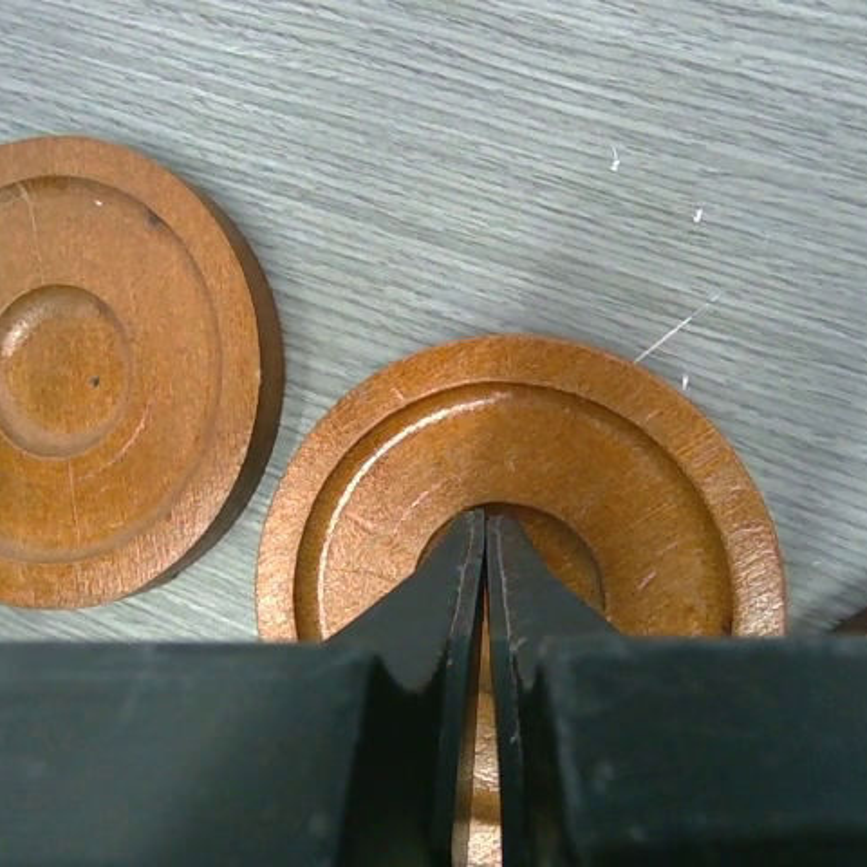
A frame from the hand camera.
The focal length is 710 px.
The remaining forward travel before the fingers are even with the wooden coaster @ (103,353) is 0.04 m.
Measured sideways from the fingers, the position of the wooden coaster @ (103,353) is 0.09 m to the left.
